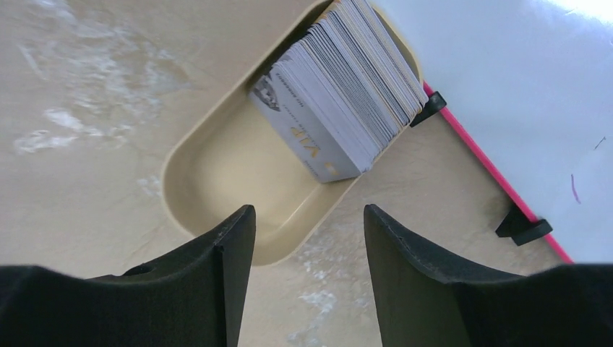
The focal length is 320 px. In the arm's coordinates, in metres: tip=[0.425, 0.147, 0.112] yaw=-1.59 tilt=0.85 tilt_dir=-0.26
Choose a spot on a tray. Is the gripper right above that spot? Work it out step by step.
Tray: pixel (233, 168)
Spot straight below the gripper: (277, 189)
Gap right in the picture ≈ -0.032 m
Gap up in the picture ≈ 0.016 m
Picture right, in the arm's axes = (cos(yaw), sin(yaw)) = (cos(-1.59), sin(-1.59)) = (-0.019, -1.000)
Picture up, in the arm's axes = (-sin(yaw), cos(yaw)) = (1.000, -0.019)
Move = gap right × picture right + gap up × picture up = -0.032 × (-0.019, -1.000) + 0.016 × (1.000, -0.019) = (0.017, 0.032) m
Target = tip + move = (0.425, 0.147) + (0.017, 0.032) = (0.442, 0.179) m
Distance to move = √(0.017² + 0.032²) = 0.036 m
Lined up (within 0.02 m)? 0.036 ≥ 0.02, so no
